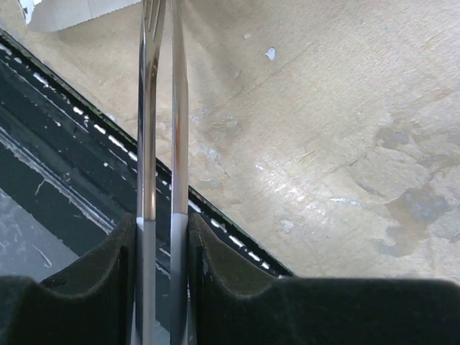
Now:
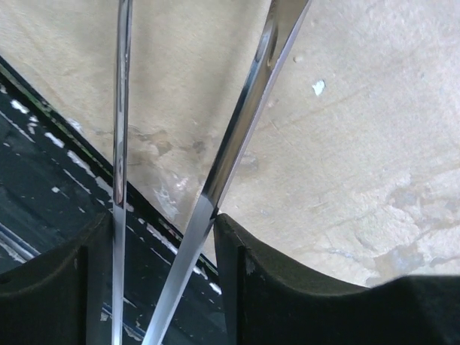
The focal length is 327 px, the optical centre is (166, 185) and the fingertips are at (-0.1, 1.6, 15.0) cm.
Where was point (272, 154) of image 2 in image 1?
[250, 114]
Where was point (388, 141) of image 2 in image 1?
[352, 86]
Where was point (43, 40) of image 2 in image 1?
[84, 66]
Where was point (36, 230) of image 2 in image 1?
[98, 196]
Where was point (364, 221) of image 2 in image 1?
[358, 165]
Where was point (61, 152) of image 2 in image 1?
[105, 137]
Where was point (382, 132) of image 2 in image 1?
[342, 78]
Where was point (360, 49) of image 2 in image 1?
[295, 15]
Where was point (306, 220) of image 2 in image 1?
[299, 170]
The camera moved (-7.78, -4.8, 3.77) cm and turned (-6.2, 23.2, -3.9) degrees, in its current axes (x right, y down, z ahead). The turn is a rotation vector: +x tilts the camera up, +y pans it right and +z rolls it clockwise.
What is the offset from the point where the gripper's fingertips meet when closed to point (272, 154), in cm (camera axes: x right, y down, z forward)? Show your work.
Same point in image 1: (250, 114)
Lens distortion: small
With the camera's turn undone = (250, 114) rotated by (6.2, -23.2, 3.9) degrees = (122, 79)
Disparity in x = 122 - 272 = -150 px
Pixels from centre = 122 - 166 = -44 px
Depth = (focal length * move right - pixels from centre * move ahead) / disparity = (327 * (-7.78) - (-44) * 3.77) / (-150) = (-2544.06 - (-165.88)) / (-150) = -2378.18 / (-150) = 15.9 cm
Right of the camera = (x - centre x) * depth / focal length = (272 - 166) * 15.9 / 327 = 5.2 cm
Down from the camera = (y - centre y) * depth / focal length = (154 - 185) * 15.9 / 327 = -1.5 cm
Offset = (right, down, depth) - fingertips = (5.2, -1.5, 15.9) - (-0.1, 1.6, 15.0) = (5.3, -3.1, 0.9) cm
Between the fingers? no
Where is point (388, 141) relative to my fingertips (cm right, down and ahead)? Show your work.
Same point in image 1: (352, 86)
Lens distortion: small
With the camera's turn undone = (352, 86) rotated by (6.2, -23.2, 3.9) degrees = (213, 69)
Disparity in x = 213 - 388 = -175 px
Pixels from centre = 213 - 166 = 47 px
Depth = (focal length * move right - pixels from centre * move ahead) / disparity = (327 * (-7.78) - 47 * 3.77) / (-175) = (-2544.06 - 177.19) / (-175) = -2721.25 / (-175) = 15.6 cm
Right of the camera ~ 10.8 cm
Down from the camera ~ -2.1 cm
Offset = (right, down, depth) - fingertips = (10.8, -2.1, 15.6) - (-0.1, 1.6, 15.0) = (10.9, -3.7, 0.6) cm
Between the fingers? no
